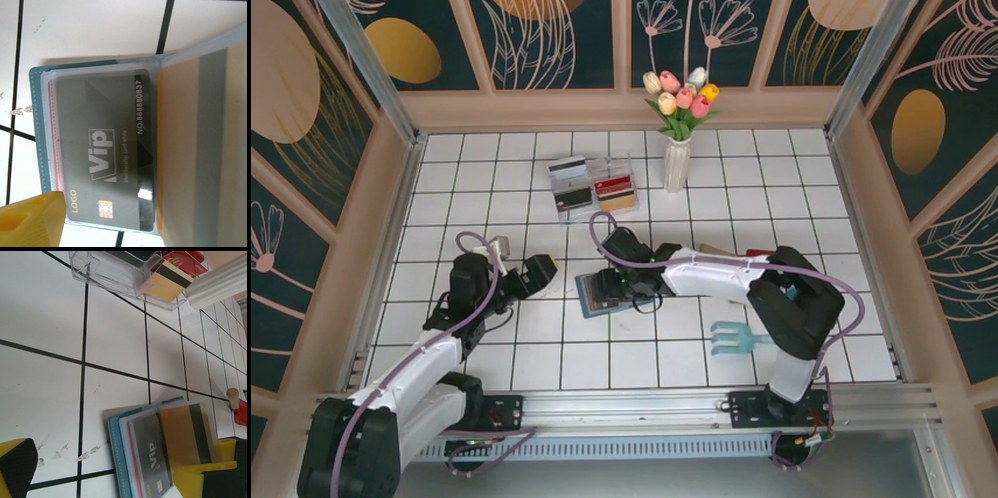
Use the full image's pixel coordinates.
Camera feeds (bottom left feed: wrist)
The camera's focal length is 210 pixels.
Is the closest approach of the TCP's axis to the tray at pixel (103, 271) within 50 millimetres? Yes or no?
Answer: No.
Is the closest approach of the TCP's axis to the holder at pixel (116, 456) within 42 millimetres? Yes or no?
Answer: No.
Is the closest approach of the TCP's axis to the grey card at pixel (150, 456) within 40 millimetres? Yes or no?
Answer: No.
After going 30 millimetres forward, am I still short of the holder at pixel (116, 456)? Yes or no?
Answer: Yes.
how far forward must the claw go to be level with the tray at pixel (103, 271)
Tell me briefly.
Answer: 205 millimetres.
